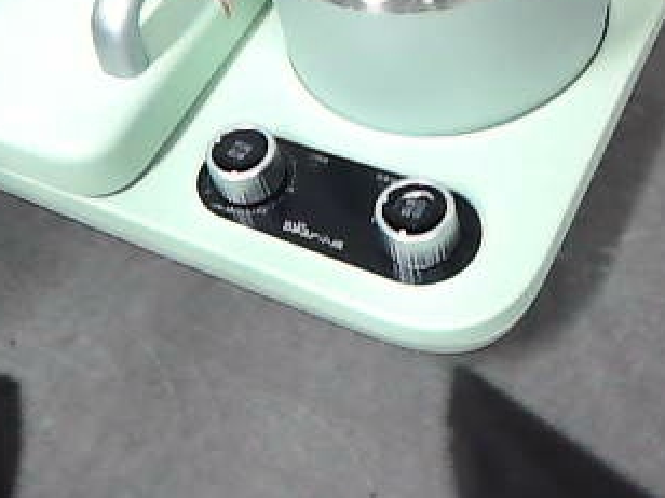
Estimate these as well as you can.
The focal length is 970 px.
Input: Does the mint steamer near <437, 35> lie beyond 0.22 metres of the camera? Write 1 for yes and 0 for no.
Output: 1
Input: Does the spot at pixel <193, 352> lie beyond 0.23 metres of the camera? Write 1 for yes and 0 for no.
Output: 1
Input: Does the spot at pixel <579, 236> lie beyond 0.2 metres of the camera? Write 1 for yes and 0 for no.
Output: 1
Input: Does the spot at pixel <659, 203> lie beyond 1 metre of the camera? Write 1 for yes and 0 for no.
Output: 0
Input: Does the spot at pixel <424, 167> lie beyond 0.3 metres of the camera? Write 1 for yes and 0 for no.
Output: 1
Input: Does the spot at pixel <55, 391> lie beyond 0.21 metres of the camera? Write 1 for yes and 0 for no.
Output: 1
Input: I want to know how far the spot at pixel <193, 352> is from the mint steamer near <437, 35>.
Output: ~0.188 metres
